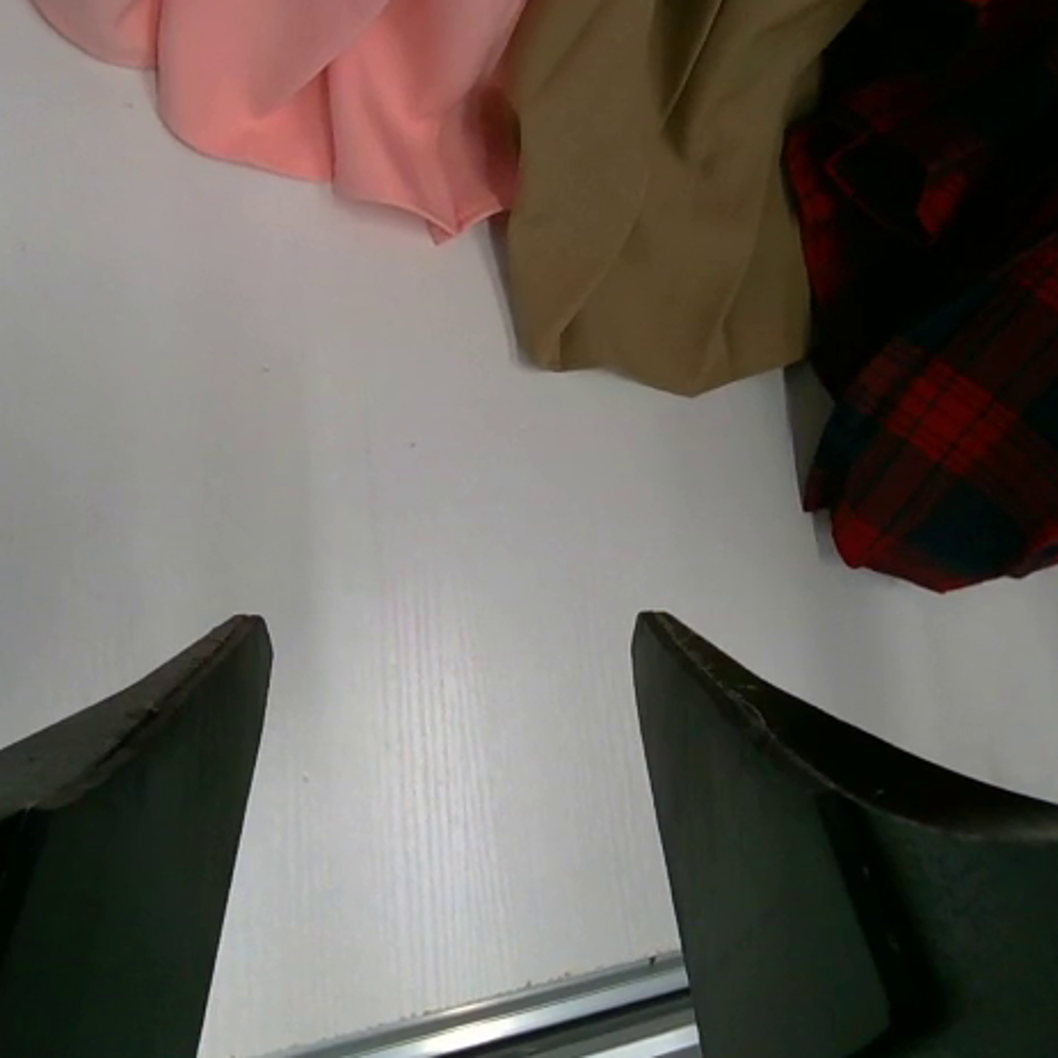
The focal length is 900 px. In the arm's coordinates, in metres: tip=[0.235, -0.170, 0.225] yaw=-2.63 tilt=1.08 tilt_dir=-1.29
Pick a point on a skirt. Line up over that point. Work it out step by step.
Skirt: pixel (1002, 362)
Spot straight below the gripper: (241, 645)
Gap right in the image ≈ 0.297 m
Gap up in the image ≈ 0.116 m
Image right, in the arm's axes = (cos(yaw), sin(yaw)) = (cos(-2.63), sin(-2.63)) = (-0.872, -0.490)
Image up, in the arm's axes = (-sin(yaw), cos(yaw)) = (0.490, -0.872)
Move = gap right · image right + gap up · image up = 0.297 · (-0.872, -0.490) + 0.116 · (0.490, -0.872) = (-0.202, -0.247) m
Goal = tip + move = (0.235, -0.170) + (-0.202, -0.247) = (0.033, -0.417) m
Distance to move = √((-0.202)² + (-0.247)²) = 0.319 m
Lined up before moving (within 0.02 m)? 0.319 ≥ 0.02, so no
